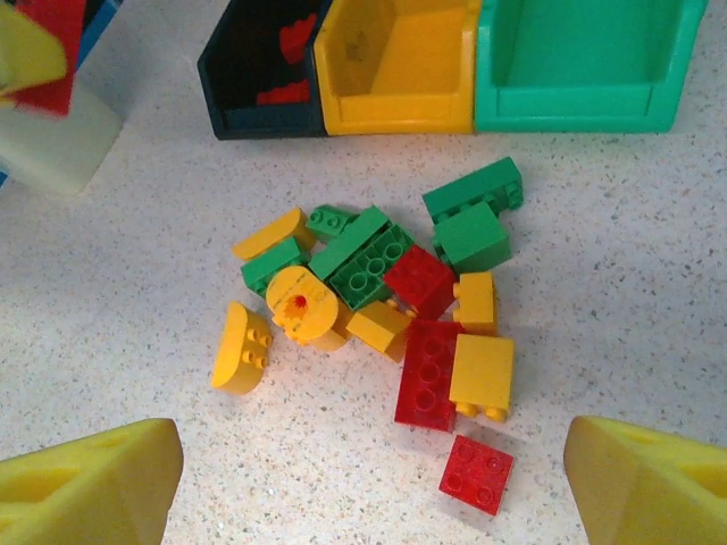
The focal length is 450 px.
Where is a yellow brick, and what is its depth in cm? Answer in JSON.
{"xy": [483, 358], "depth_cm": 24.7}
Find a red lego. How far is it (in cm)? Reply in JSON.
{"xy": [475, 476], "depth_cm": 23.4}
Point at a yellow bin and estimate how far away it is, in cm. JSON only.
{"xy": [394, 59], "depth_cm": 41.2}
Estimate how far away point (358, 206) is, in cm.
36.1
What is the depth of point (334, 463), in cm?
28.3
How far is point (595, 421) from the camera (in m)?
0.09
